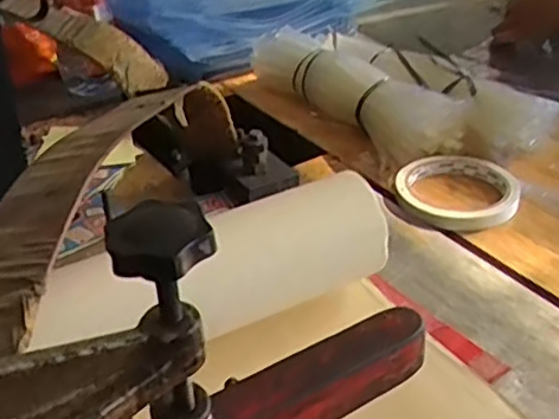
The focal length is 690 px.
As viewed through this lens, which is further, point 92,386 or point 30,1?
point 30,1

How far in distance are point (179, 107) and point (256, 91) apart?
0.239 m

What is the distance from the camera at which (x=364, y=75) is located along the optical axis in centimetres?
68.2

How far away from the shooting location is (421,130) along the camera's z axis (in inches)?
23.82

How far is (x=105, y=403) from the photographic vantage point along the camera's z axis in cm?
22.9

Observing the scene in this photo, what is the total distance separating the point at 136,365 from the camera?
24.0cm

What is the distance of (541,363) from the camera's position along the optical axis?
402 mm

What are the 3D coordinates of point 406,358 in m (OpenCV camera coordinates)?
(0.062, 0.072, 0.334)

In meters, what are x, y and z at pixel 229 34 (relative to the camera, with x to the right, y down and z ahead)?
(-0.055, -0.192, 0.767)

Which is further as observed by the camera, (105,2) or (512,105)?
(105,2)

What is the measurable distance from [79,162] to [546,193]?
38.3 cm

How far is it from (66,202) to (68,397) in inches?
5.17

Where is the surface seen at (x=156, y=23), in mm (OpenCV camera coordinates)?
(-127, -193, 723)

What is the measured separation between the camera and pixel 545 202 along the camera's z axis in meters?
0.572

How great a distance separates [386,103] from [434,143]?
62 millimetres

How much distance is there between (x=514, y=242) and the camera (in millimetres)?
509

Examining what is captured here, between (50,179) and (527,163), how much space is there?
41.9cm

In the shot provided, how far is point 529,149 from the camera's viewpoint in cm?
62.2

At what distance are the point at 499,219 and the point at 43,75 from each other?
52.0 centimetres

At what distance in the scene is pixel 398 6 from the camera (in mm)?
1022

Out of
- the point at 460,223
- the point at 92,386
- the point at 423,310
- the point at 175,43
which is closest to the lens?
the point at 92,386

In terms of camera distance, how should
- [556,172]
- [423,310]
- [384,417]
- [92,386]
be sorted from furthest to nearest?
[556,172]
[423,310]
[384,417]
[92,386]
